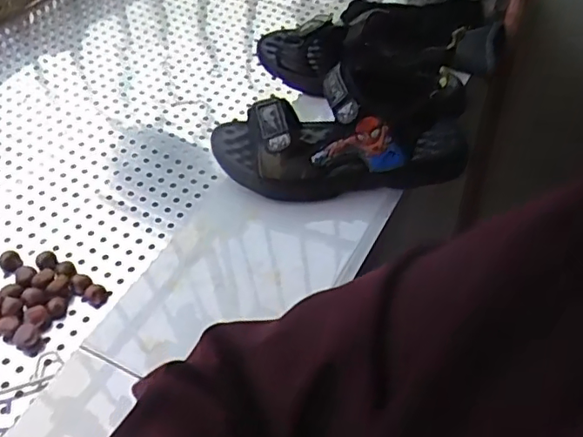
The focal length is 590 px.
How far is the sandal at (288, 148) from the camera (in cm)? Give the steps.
Edge pixels: (210, 139), (465, 168)
Physical size ≈ 21.9 cm
Size in pixels = √((465 − 210)² + (168 − 139)²) = 257 px
Distance = focal length × physical size ÷ size in pixels = 590 × 21.9 ÷ 257 = 50.3 cm
